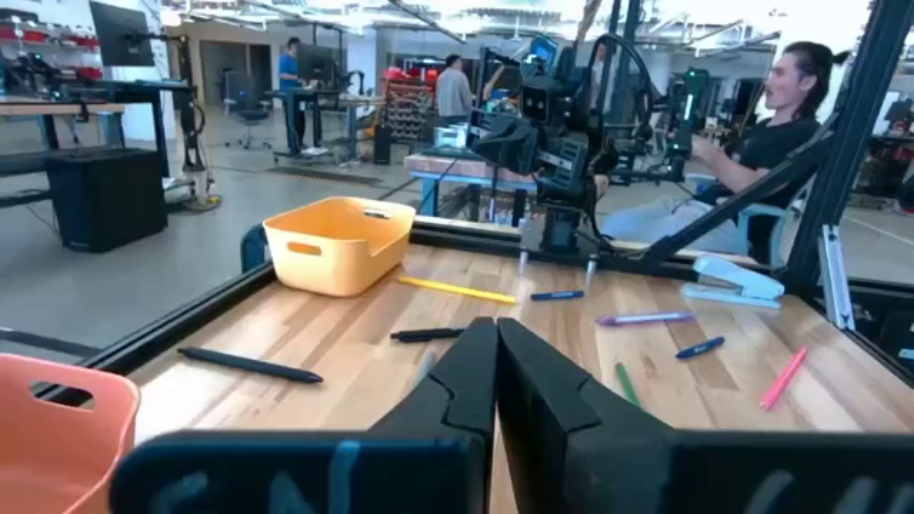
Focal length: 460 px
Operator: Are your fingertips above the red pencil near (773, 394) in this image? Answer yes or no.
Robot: Yes.
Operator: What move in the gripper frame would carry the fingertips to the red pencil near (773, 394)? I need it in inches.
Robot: In the end effector's own frame, reaching the red pencil near (773, 394) takes a move of 11.3 in to the right, 8.4 in down and 10.7 in forward.
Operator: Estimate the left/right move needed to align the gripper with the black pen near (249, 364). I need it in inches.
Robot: For the black pen near (249, 364): 8.0 in to the left.
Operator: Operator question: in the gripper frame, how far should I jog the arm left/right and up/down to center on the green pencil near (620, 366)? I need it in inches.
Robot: Aligning the claw with the green pencil near (620, 366) in the gripper's own frame takes 6.0 in to the right and 8.1 in down.
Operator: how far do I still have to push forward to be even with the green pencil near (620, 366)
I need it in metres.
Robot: I'd say 0.310 m.
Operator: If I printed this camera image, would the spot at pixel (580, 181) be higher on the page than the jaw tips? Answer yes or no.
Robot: Yes.
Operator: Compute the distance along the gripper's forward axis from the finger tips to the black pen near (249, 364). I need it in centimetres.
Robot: About 26.3 cm along the axis.
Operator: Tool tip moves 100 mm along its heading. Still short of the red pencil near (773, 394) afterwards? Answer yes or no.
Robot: yes
